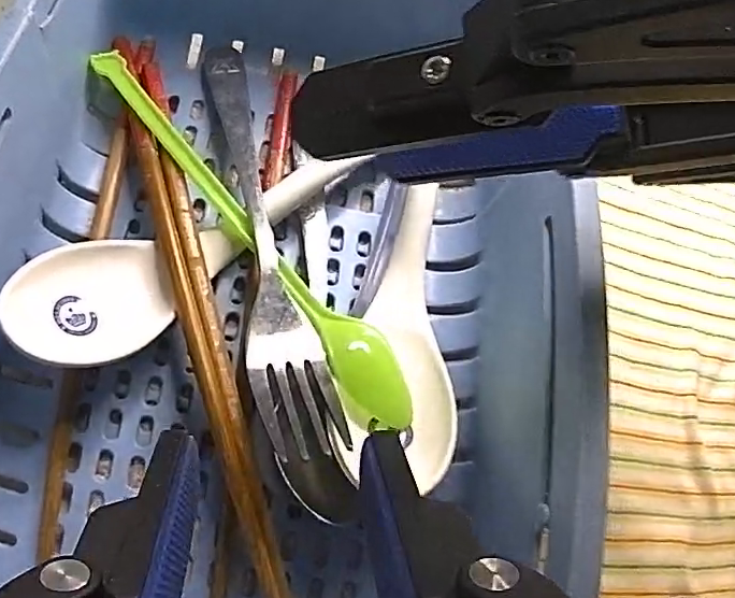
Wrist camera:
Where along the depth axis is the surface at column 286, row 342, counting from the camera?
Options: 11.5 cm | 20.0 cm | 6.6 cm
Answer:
20.0 cm
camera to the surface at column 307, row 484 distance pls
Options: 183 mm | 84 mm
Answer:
183 mm
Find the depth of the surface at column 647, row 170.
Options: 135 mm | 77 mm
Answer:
135 mm
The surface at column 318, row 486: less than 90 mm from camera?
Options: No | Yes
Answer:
No
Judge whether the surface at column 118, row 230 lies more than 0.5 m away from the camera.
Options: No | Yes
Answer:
No
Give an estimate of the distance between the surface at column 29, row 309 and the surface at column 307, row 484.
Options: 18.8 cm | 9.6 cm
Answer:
9.6 cm
